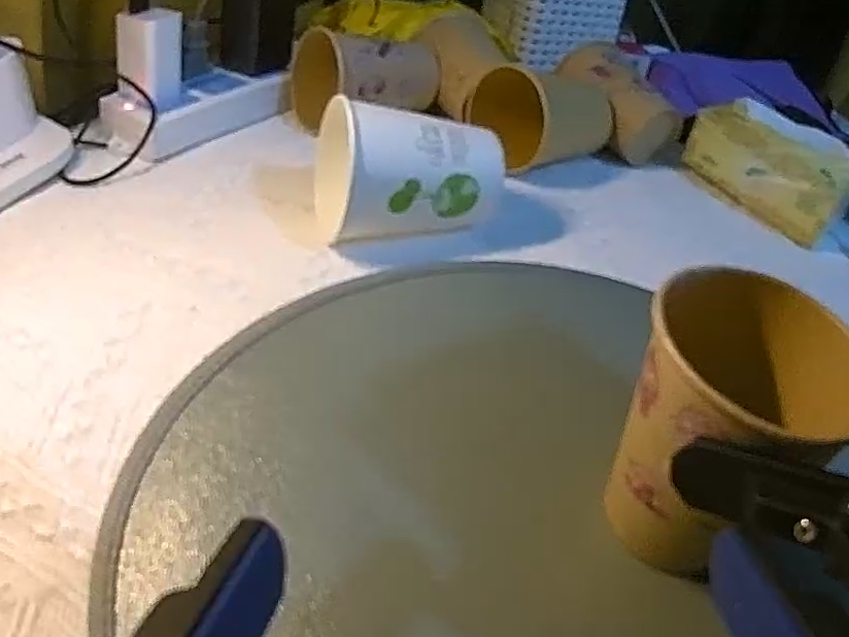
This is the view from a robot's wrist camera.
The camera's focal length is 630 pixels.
Q: Which direction, right or left, is a sideways-moving arm going if it passes over the cup before the power strip?
A: left
Q: If the cup and the power strip were accidentally swapped, on which side of the cup would the power strip then be, left or right?
A: right
